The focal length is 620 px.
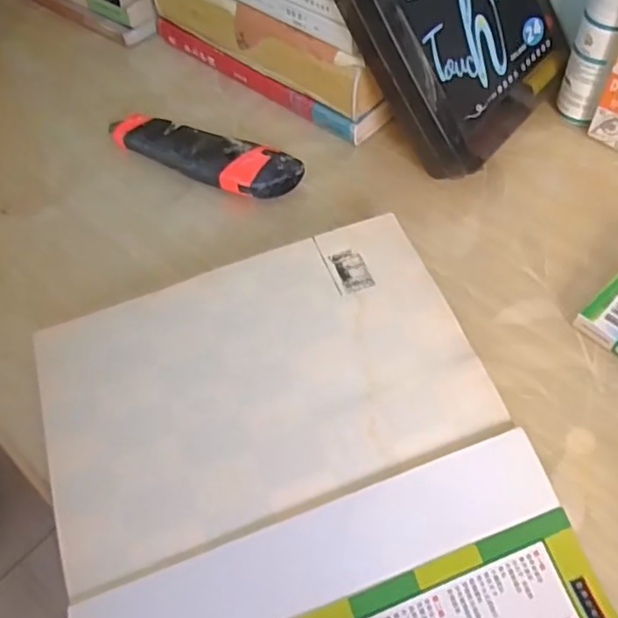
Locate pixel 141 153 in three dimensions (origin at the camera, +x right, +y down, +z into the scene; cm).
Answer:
(-11.7, -10.8, 42.8)

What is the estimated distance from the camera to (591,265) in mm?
363

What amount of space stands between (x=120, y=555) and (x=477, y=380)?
179 millimetres

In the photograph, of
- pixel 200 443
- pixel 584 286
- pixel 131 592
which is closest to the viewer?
pixel 131 592

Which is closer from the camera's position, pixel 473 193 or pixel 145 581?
pixel 145 581

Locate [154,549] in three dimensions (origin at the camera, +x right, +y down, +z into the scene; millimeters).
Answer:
(-65, 101, 267)

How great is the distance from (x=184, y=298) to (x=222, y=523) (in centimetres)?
11.9

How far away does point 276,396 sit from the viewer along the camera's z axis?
11.77 inches

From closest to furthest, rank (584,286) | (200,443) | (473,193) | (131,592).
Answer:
(131,592)
(200,443)
(584,286)
(473,193)

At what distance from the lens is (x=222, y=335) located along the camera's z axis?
1.039 feet

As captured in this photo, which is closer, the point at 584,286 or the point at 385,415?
the point at 385,415

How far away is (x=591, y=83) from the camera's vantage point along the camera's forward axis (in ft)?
1.318

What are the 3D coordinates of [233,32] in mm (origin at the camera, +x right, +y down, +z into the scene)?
(-55, -200, 440)

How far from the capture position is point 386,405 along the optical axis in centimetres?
30.0

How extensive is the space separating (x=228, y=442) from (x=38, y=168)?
26.4cm

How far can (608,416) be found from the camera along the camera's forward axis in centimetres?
31.1

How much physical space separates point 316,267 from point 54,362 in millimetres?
142

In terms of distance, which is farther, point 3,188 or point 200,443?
point 3,188

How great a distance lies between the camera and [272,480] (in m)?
0.279

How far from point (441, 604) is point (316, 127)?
0.316 metres

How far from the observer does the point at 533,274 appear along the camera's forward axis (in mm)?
363

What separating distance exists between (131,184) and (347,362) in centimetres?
20.9

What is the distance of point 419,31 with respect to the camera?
35.1 cm
